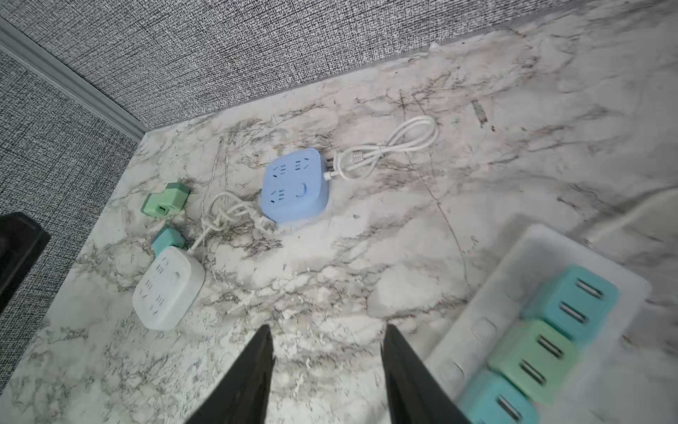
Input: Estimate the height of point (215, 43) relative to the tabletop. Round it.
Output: It's 0.12m up.
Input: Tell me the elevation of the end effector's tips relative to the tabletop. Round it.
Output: I'd estimate 0.18m.
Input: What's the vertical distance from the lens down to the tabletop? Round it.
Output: The camera is at 0.28m.
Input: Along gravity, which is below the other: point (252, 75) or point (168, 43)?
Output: It's point (252, 75).
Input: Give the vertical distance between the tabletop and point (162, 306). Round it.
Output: It's 0.03m up.
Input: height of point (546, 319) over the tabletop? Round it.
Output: Its height is 0.07m.
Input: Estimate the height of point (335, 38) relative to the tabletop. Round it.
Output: It's 0.06m up.
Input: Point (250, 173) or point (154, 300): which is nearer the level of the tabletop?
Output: Point (250, 173) is lower.
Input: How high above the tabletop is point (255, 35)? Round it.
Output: Its height is 0.11m.
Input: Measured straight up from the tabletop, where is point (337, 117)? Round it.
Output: Its height is 0.00m.
